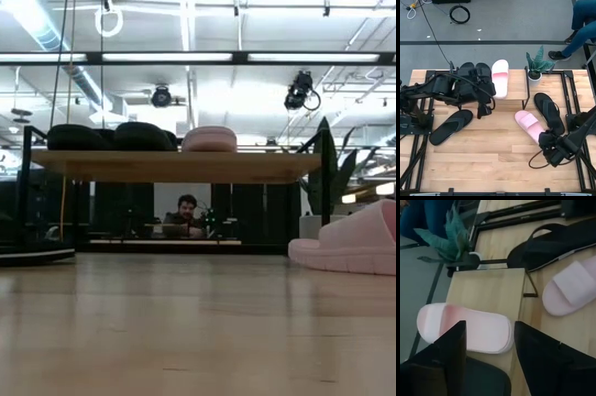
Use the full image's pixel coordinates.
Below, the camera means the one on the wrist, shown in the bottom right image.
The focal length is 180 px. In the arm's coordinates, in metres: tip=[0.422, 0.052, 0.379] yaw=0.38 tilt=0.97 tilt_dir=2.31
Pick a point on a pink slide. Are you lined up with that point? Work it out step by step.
Pink slide: pixel (487, 332)
Where the gripper would land if lowered vertically: (555, 382)
Offset right in the picture ≈ -0.090 m
Offset up in the picture ≈ 0.078 m
Picture right, in the arm's axes = (cos(yaw), sin(yaw)) = (cos(0.38), sin(0.38)) = (0.929, 0.371)
Picture up, in the arm's axes = (-sin(yaw), cos(yaw)) = (-0.371, 0.929)
Move = offset right * picture right + offset up * picture up = -0.090 * (0.929, 0.371) + 0.078 * (-0.371, 0.929) = (-0.113, 0.039) m
Goal = tip + move = (0.422, 0.052) + (-0.113, 0.039) = (0.309, 0.091) m
Length of the move = sqrt((-0.113)^2 + 0.039^2) = 0.120 m
Lined up (within 0.02 m)? 0.120 >= 0.02, so no
